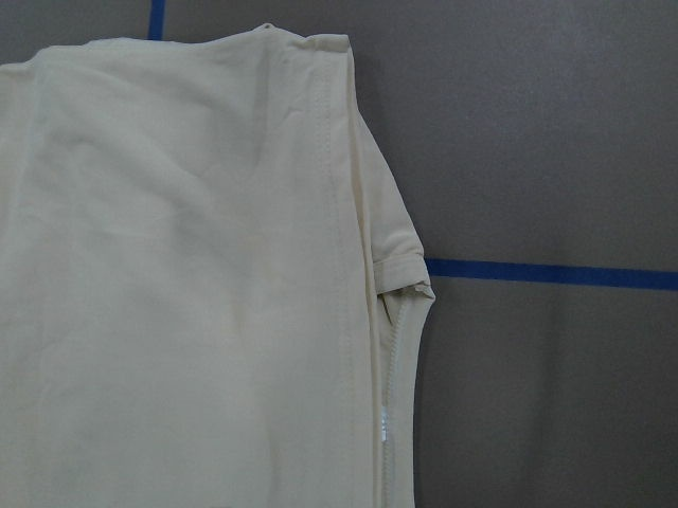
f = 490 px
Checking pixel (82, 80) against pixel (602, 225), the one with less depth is pixel (602, 225).
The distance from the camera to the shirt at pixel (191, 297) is 0.297 m.
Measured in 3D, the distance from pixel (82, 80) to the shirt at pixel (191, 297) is 0.164 m.
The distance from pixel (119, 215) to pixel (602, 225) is 0.286 m.
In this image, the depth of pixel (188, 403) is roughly 0.293 m.
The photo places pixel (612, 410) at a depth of 0.261 m.
